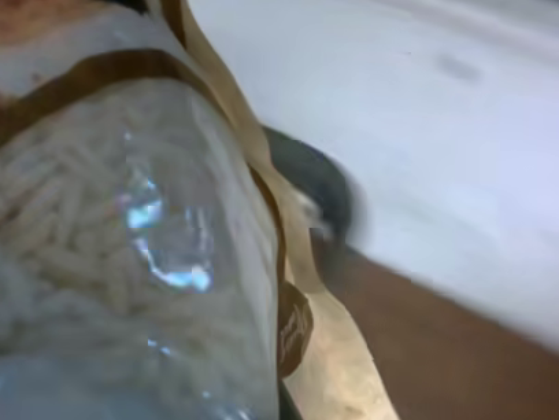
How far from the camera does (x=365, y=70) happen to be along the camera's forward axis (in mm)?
470

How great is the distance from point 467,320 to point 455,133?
30.8 centimetres

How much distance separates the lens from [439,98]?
46.4cm

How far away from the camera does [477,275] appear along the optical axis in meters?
0.642

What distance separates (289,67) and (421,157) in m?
0.180

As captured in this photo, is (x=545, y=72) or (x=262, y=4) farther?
(x=262, y=4)

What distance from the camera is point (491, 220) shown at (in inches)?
21.97

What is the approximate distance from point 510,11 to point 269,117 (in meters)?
0.272

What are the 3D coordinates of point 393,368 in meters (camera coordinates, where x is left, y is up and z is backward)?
(-0.148, -0.208, -0.602)

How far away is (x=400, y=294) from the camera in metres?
0.669

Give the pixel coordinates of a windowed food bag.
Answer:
(71,280)

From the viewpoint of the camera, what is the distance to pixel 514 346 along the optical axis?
0.657 metres

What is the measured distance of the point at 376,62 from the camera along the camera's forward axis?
18.10 inches

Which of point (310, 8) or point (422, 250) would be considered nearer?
point (310, 8)

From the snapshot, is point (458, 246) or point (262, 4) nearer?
point (262, 4)

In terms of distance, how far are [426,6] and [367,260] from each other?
1.258ft

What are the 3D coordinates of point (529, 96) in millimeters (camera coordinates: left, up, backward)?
(-229, 104, -434)

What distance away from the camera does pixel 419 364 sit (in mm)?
613
